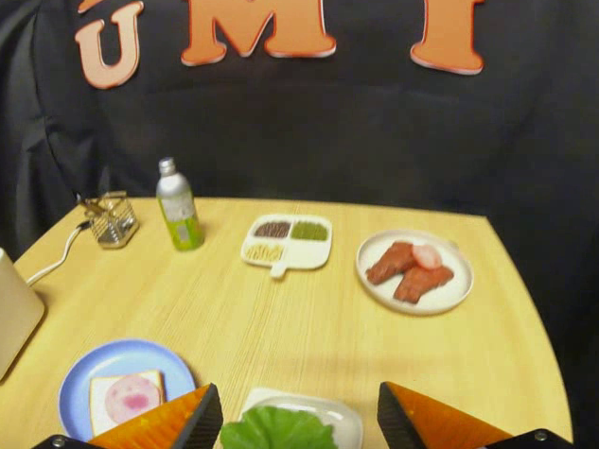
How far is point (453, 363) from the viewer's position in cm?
33.9

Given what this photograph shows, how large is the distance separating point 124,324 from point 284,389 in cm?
28.0

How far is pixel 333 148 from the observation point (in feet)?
2.349

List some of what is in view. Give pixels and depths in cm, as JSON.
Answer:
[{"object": "bread", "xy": [125, 399], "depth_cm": 26.7}]

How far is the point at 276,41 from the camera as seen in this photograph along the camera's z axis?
1.910 feet

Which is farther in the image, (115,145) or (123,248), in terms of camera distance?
(115,145)

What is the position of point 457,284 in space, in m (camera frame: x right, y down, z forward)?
(0.266, 0.107, 0.466)

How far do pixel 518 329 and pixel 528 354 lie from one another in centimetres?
5.6

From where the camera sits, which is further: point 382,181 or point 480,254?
point 382,181

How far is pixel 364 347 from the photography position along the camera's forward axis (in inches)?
14.80

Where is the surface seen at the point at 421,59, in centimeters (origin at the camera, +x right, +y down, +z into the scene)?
(25.3, -41.6, 53.8)

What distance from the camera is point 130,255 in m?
0.575

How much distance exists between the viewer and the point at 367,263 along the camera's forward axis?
52.5cm

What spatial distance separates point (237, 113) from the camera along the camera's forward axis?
2.348 ft

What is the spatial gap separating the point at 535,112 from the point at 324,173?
0.559 meters

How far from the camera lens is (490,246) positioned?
23.58 inches

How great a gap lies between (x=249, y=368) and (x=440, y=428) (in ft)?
1.049

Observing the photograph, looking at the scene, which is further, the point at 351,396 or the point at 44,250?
the point at 44,250
